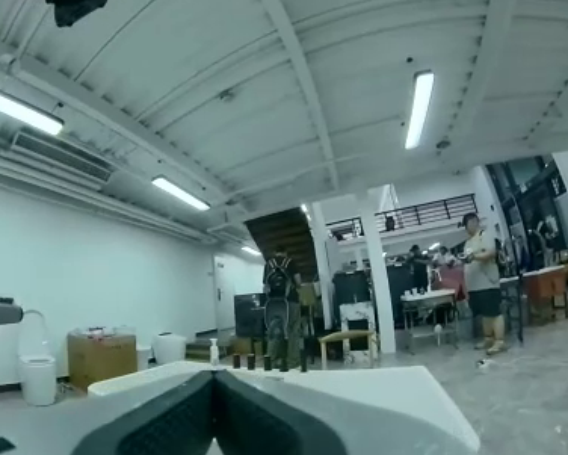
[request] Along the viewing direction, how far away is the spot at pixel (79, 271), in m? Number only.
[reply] 2.296
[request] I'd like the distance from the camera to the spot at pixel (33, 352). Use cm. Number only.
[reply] 126.7
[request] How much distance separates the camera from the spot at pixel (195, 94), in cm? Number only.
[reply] 197.8
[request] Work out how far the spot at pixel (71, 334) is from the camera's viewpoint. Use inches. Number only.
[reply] 71.2
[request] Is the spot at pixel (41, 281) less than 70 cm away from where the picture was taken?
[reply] No.
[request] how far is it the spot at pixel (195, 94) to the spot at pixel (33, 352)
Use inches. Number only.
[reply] 131.5
